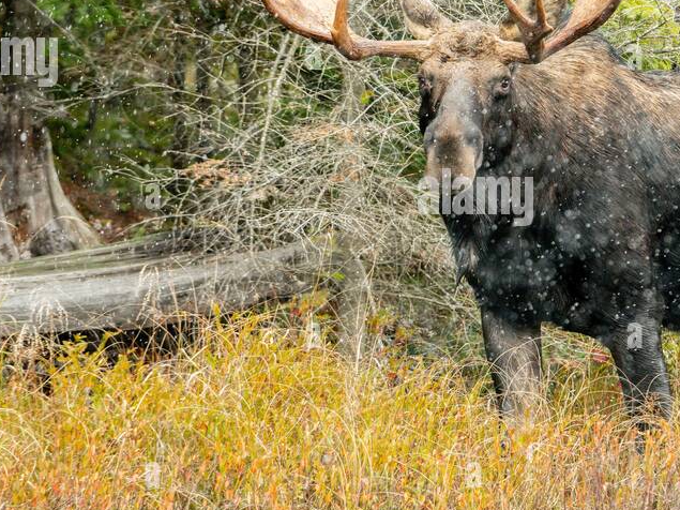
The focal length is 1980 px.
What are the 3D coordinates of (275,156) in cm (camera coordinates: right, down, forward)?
(-37, -56, 1136)

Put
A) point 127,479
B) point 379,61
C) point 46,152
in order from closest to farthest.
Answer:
point 127,479 → point 379,61 → point 46,152

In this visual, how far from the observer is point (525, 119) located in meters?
9.64

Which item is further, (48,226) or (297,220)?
(48,226)

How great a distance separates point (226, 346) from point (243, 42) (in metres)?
2.24

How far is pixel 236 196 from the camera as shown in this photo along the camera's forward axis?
37.1ft

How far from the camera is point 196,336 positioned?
10.2 meters

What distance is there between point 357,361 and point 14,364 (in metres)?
1.96

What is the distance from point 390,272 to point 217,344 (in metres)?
2.27

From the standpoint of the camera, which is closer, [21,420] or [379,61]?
[21,420]

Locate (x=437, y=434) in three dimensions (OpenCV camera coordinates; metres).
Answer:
(0.44, 0.81, 8.93)

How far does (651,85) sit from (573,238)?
122 centimetres

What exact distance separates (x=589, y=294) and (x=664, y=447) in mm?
1019

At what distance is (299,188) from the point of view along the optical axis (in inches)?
453

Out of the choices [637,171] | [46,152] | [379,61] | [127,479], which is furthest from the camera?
[46,152]

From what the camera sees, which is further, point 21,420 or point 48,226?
point 48,226

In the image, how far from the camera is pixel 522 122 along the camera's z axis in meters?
9.62

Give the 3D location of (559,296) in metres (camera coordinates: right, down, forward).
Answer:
(1.08, 0.20, 9.68)

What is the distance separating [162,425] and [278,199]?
295cm

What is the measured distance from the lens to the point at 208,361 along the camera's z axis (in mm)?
9489

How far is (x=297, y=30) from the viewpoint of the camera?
9.80 meters

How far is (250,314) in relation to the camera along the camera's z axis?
10.6 m

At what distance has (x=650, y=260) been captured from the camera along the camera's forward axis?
32.2 feet
